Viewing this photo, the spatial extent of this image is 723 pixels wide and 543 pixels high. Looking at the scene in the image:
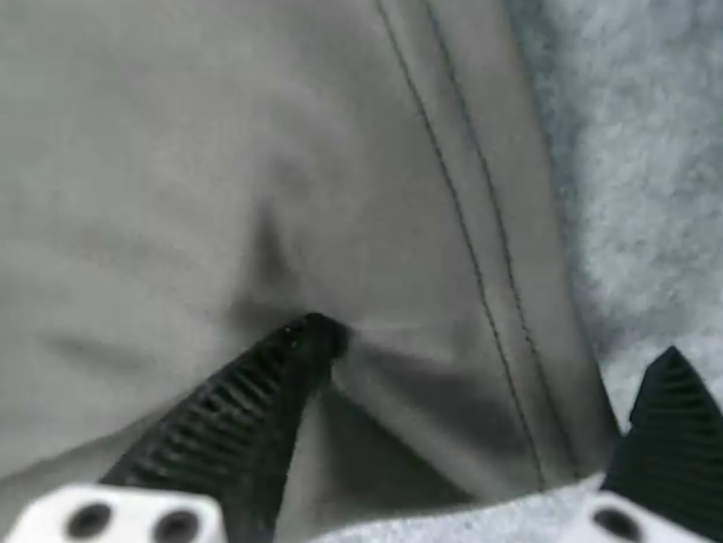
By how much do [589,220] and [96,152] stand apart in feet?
0.331

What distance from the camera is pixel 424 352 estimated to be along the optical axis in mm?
119

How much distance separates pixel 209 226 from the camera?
0.380 feet

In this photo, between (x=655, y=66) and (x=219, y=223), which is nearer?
(x=655, y=66)

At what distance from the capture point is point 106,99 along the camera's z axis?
105mm

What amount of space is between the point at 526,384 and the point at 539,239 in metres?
0.034

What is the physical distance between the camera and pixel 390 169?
103mm

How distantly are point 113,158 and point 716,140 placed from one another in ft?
0.383

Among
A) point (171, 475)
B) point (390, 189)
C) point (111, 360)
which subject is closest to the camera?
point (171, 475)

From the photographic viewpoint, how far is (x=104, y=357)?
0.135 metres

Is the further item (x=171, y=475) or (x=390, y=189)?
(x=390, y=189)

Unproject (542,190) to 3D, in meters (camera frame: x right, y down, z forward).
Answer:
(0.034, -0.015, 0.101)

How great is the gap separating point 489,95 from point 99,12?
73mm

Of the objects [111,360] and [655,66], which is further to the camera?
[111,360]

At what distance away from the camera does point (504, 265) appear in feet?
0.356

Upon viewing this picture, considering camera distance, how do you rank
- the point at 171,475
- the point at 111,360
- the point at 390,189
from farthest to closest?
1. the point at 111,360
2. the point at 390,189
3. the point at 171,475

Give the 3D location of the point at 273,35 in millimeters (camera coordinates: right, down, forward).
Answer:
(-16, -42, 95)

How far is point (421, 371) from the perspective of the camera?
122mm

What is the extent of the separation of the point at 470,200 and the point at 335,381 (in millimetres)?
54

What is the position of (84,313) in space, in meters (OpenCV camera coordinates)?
(-0.067, 0.010, 0.130)

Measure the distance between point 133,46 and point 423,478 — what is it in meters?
0.115

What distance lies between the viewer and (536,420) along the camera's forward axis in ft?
0.401

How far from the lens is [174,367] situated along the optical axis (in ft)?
0.441
